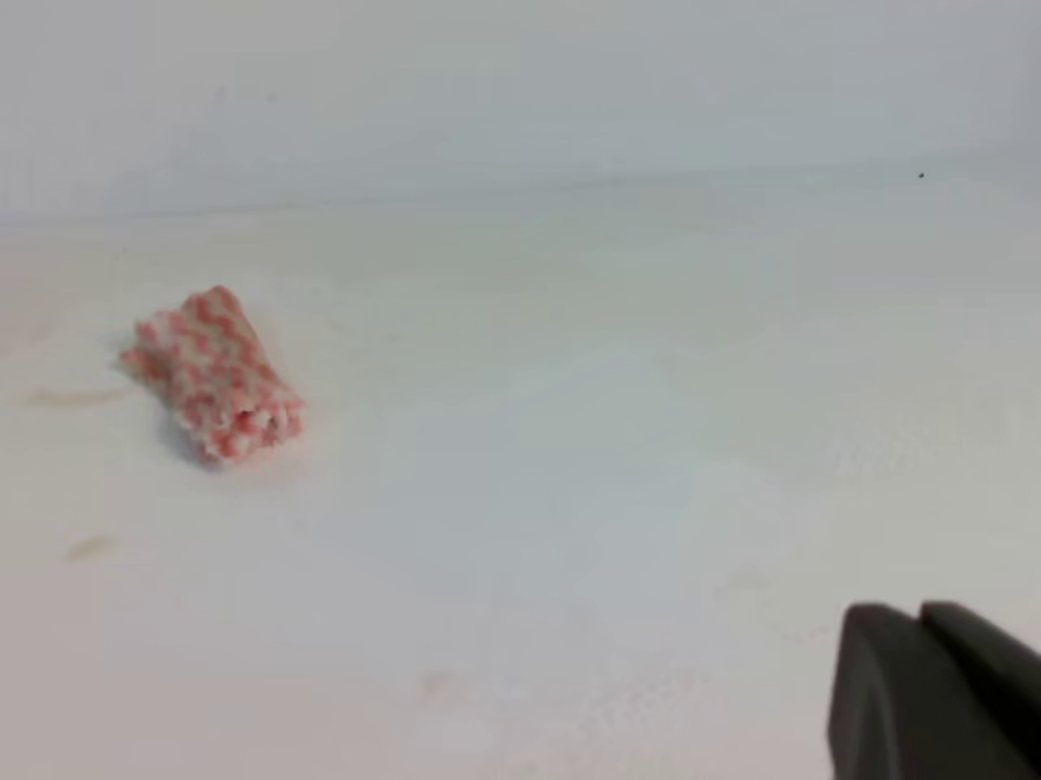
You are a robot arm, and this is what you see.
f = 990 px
need width of the rag at pixel <213, 395>
Roughly is fine. -> 48 mm
How far do you reckon the rag at pixel <213, 395> is from the table at pixel <651, 489>? Roughly is fine. -> 184 mm
What's the distance to the rag at pixel <213, 395> from the camera position? Roughly is fine. -> 409 mm
